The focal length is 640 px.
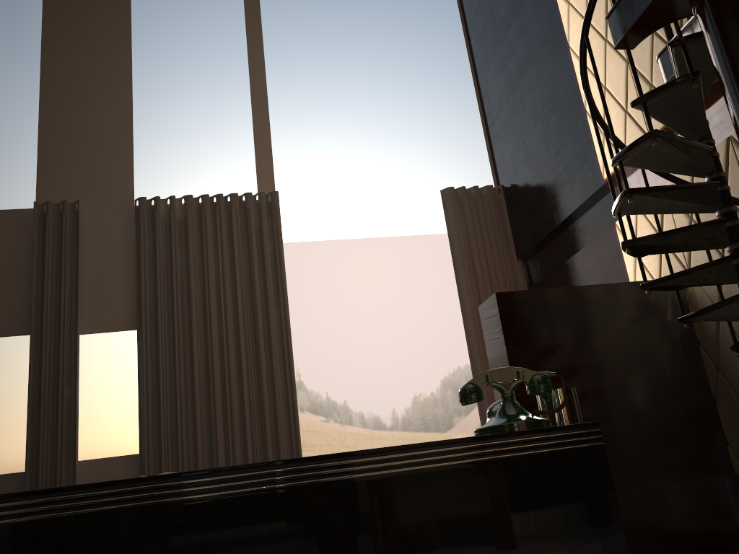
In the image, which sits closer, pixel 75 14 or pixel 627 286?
pixel 627 286

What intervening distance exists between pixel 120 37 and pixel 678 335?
5.88m

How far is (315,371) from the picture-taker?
6.42 meters

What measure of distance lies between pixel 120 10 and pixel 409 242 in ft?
12.7

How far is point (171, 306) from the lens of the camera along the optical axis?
5704 millimetres

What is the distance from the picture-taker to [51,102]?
621 cm

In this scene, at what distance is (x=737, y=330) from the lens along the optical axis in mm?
3530

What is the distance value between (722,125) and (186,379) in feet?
14.5

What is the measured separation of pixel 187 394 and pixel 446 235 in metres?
3.28

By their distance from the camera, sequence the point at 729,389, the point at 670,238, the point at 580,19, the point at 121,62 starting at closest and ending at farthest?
the point at 670,238 → the point at 729,389 → the point at 580,19 → the point at 121,62

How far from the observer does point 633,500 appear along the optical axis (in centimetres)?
347

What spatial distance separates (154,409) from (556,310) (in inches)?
137

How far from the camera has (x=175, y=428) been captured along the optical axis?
212 inches

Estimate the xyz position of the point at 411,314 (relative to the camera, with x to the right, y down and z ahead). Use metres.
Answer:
(0.45, 0.39, 6.78)

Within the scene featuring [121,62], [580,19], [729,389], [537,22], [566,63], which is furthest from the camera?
[121,62]

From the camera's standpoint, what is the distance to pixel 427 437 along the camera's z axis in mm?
6393

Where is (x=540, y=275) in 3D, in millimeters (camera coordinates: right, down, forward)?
(1614, -17, 6051)

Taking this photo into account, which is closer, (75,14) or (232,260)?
(232,260)

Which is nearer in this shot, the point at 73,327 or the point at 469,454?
the point at 469,454

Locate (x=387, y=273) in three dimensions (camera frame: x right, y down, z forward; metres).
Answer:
(0.19, -0.04, 6.88)

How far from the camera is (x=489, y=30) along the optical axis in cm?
665

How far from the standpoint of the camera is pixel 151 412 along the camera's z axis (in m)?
5.40

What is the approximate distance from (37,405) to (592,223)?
4.75 metres
